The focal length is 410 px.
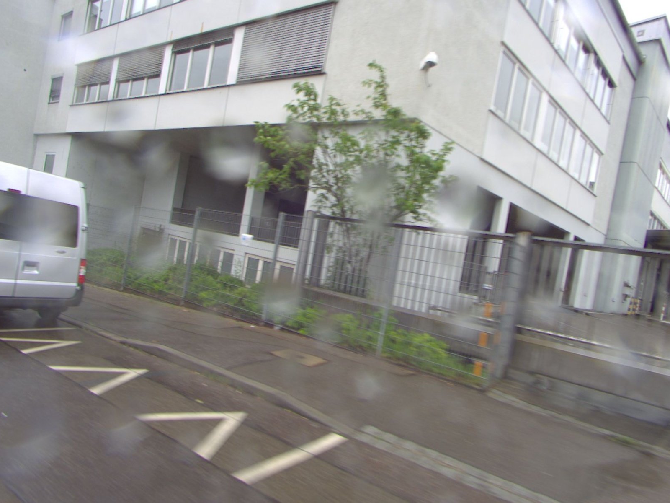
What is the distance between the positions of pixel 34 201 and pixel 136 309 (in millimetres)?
3156

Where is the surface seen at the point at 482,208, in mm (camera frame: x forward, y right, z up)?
(20255, 7253, 2049)

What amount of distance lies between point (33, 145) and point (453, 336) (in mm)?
26977

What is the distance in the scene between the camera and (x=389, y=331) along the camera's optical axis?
7.04 m

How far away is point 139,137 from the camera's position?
1856 centimetres

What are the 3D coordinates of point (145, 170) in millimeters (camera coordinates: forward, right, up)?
(23990, -10854, 4451)

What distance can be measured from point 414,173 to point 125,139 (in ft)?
55.6

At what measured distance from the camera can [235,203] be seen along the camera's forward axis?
23.8 m

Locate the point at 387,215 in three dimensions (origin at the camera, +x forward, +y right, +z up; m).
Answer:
(8.86, 1.12, 0.75)

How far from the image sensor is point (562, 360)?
604 centimetres

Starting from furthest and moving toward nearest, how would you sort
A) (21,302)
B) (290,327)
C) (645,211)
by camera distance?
(645,211), (290,327), (21,302)

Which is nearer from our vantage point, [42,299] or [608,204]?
[42,299]

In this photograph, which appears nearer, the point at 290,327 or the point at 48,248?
the point at 48,248

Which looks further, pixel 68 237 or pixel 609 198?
pixel 609 198

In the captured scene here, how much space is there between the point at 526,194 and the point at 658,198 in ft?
71.5

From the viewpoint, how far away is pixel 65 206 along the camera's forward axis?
21.2ft

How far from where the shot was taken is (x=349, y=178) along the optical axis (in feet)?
35.0

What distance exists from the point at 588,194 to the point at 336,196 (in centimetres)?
1502

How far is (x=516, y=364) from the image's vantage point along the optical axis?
20.9 feet

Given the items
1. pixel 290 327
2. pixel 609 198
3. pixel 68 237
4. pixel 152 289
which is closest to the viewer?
pixel 68 237

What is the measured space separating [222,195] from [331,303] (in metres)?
16.6

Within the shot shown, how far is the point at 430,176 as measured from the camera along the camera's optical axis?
7.75m

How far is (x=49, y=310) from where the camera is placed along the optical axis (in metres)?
6.72
